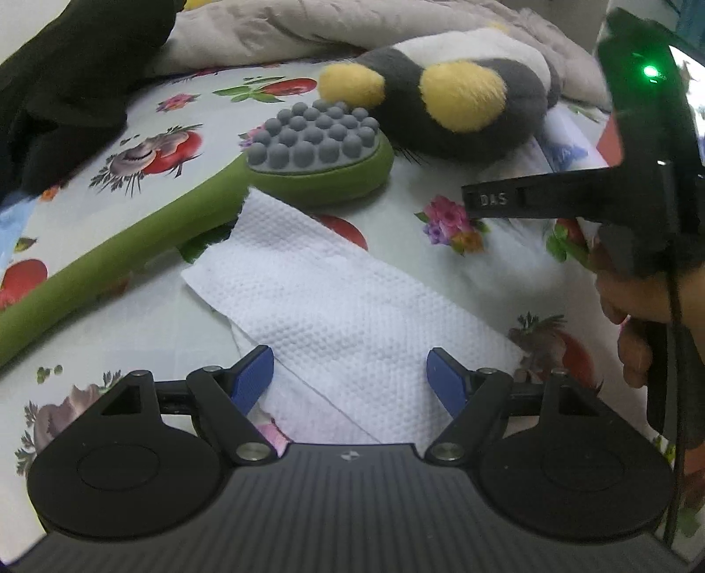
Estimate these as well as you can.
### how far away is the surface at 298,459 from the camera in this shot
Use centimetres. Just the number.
5.7

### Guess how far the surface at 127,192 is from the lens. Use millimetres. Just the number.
231

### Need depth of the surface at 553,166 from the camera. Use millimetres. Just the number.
283

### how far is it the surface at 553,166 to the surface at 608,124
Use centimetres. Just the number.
9.6

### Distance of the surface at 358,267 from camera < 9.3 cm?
No.

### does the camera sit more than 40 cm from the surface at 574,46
Yes.

